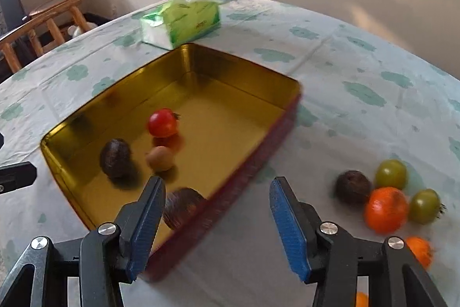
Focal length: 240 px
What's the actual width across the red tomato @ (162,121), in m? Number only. 0.032
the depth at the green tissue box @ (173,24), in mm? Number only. 384
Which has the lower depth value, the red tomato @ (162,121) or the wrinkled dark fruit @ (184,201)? wrinkled dark fruit
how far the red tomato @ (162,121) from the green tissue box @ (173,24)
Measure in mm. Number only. 215
